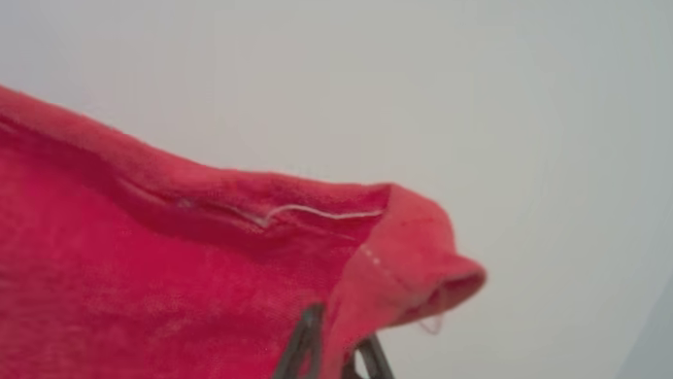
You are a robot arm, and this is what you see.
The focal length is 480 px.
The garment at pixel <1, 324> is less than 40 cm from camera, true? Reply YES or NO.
YES.
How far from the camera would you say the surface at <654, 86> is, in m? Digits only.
0.276
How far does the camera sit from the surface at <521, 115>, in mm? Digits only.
266
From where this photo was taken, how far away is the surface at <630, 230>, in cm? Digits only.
27.7
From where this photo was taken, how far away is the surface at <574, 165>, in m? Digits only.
0.271
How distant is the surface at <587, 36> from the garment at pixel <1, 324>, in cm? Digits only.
31.3
